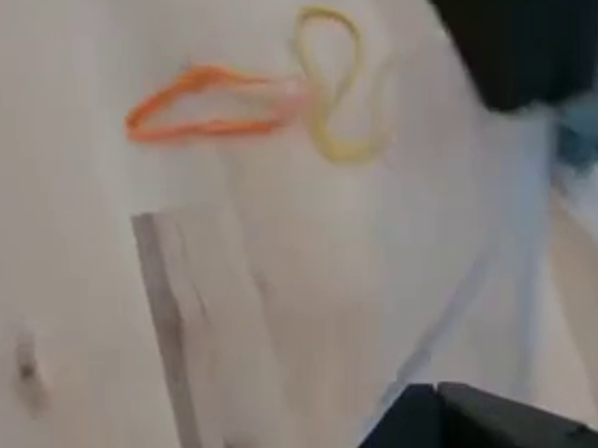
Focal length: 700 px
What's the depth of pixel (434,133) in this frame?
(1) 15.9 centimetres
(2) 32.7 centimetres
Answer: (2)
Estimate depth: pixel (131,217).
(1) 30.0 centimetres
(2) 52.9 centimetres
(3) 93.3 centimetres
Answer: (1)
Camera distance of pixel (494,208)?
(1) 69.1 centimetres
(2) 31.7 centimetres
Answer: (2)
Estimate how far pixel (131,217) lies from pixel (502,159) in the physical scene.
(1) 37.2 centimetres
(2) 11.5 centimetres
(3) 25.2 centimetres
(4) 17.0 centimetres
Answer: (4)
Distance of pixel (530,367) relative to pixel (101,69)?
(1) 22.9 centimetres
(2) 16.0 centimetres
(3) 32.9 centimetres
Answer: (1)
